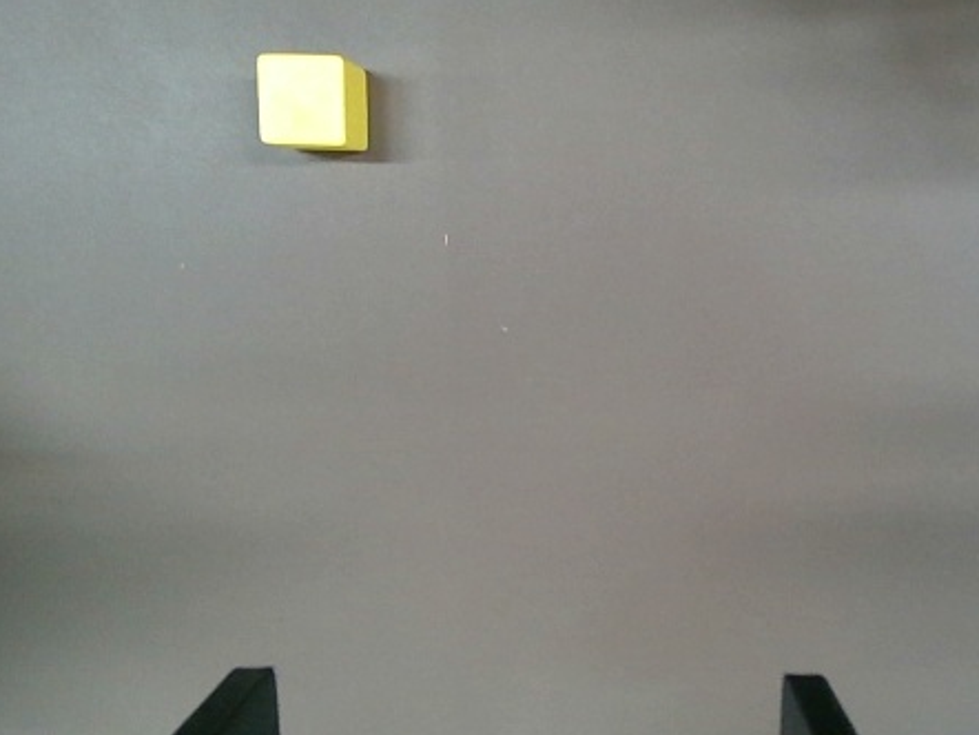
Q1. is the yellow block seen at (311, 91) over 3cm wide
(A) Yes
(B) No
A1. A

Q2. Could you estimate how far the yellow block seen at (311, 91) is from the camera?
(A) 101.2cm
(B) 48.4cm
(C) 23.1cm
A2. B

